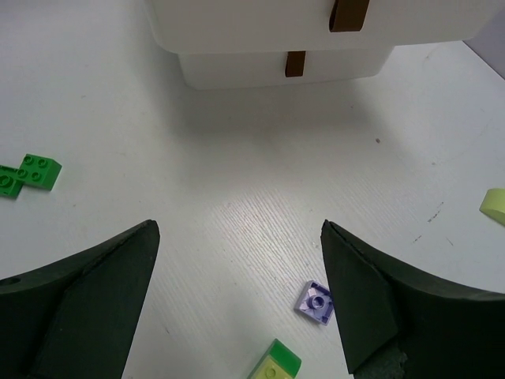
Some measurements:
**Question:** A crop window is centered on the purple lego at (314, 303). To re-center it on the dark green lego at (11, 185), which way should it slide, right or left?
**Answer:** Left.

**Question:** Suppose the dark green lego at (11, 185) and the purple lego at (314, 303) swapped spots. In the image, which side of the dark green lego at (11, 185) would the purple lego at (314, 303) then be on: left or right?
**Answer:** Left.

